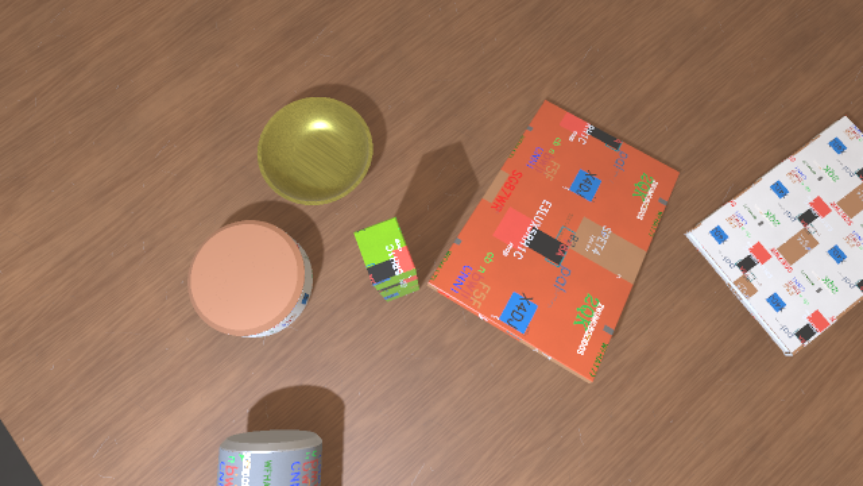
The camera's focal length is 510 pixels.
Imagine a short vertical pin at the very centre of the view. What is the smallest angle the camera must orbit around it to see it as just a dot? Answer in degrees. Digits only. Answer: 12
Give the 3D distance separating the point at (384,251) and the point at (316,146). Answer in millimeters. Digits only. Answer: 163
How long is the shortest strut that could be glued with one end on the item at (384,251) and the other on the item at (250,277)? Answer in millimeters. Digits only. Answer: 47
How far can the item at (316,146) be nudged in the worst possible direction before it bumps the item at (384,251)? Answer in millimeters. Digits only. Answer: 51
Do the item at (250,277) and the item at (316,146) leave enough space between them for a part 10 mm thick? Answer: yes
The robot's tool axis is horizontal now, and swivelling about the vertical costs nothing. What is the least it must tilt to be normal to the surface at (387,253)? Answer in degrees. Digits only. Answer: 90
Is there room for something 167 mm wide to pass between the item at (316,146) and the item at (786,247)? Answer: yes
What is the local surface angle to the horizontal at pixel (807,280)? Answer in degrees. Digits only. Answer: 0
